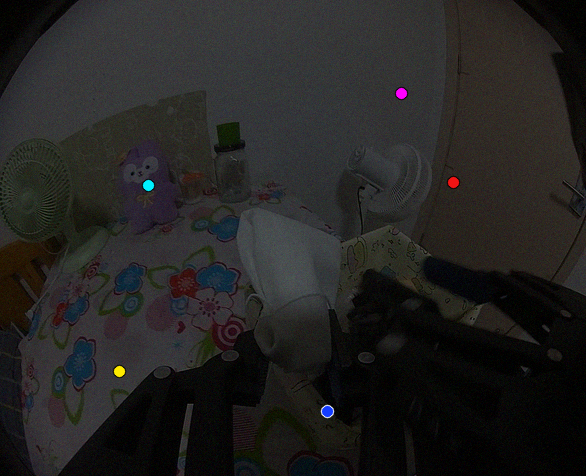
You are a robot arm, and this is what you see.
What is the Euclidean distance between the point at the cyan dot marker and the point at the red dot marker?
A string stretched from the point at the cyan dot marker to the point at the red dot marker would measure 120.4 cm.
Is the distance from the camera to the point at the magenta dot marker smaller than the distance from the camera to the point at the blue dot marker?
no
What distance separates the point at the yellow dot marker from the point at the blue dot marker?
The distance separating the point at the yellow dot marker and the point at the blue dot marker is roughly 26.6 cm.
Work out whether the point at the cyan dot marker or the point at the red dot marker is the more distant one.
Ranking the point at the cyan dot marker and the point at the red dot marker by depth, the farther comes out as the point at the red dot marker.
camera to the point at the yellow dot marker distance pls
The distance between the lens and the point at the yellow dot marker is 19.5 cm.
